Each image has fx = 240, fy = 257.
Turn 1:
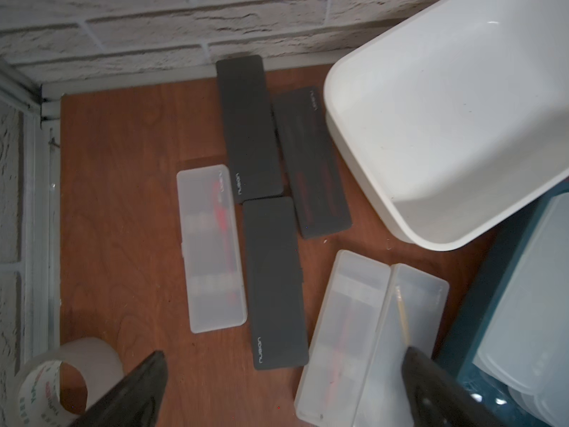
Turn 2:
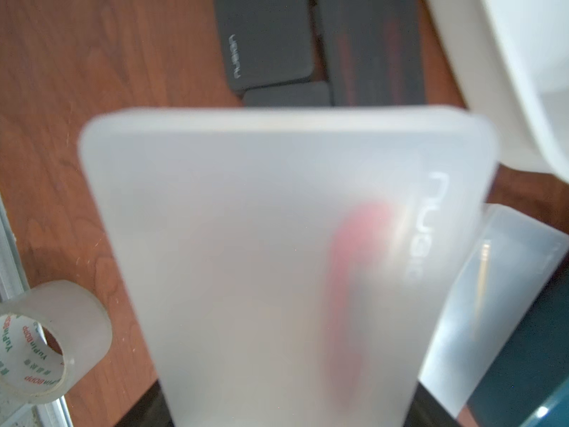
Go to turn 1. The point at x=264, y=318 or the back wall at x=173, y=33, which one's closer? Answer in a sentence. Looking at the back wall at x=173, y=33 and the point at x=264, y=318, what sits nearer the lens is the point at x=264, y=318.
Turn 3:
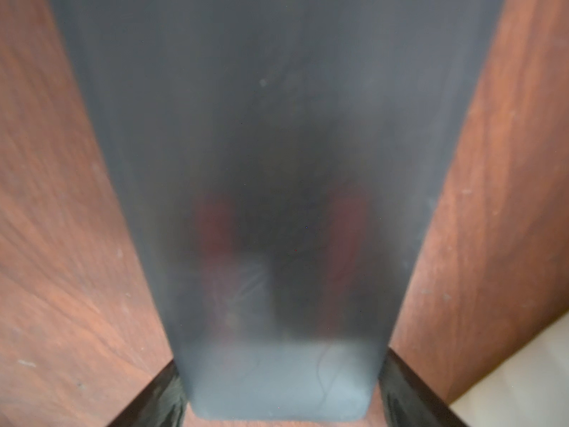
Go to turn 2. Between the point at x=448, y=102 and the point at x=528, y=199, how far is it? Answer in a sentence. The actual distance between the point at x=528, y=199 and the point at x=448, y=102 is close to 4.3 inches.
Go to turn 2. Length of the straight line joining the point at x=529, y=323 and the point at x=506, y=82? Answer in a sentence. A straight line from the point at x=529, y=323 to the point at x=506, y=82 would be 7.8 inches long.
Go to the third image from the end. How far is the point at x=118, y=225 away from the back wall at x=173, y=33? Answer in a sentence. Measured in 3D, the distance from the point at x=118, y=225 to the back wall at x=173, y=33 is 10.4 inches.
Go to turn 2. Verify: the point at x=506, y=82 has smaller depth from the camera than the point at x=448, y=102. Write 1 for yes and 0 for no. 1
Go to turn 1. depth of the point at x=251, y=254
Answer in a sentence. The range from the camera to the point at x=251, y=254 is 12.1 inches.
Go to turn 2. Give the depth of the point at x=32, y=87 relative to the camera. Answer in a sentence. Along the camera's viewing axis, the point at x=32, y=87 is 8.9 inches out.
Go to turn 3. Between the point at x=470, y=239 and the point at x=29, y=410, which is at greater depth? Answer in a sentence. Given the point at x=470, y=239 and the point at x=29, y=410, the farther one from the lens is the point at x=29, y=410.
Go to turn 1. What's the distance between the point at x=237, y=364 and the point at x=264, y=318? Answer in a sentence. The distance separating the point at x=237, y=364 and the point at x=264, y=318 is roughly 3.0 inches.
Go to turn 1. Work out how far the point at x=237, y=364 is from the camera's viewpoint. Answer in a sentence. The distance from the camera to the point at x=237, y=364 comes out to 12.4 inches.
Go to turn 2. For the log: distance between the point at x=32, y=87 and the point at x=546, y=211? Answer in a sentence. The distance of the point at x=32, y=87 from the point at x=546, y=211 is about 18.9 inches.
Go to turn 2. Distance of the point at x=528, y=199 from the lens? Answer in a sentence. The camera sees the point at x=528, y=199 at a depth of 8.2 inches.
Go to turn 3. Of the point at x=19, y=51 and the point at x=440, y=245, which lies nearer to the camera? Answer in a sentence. Between the point at x=19, y=51 and the point at x=440, y=245, the one more in the foreground is the point at x=19, y=51.
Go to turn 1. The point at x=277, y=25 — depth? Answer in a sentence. The camera is separated from the point at x=277, y=25 by 13.9 inches.
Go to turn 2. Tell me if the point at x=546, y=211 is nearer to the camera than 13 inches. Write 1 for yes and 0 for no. 1
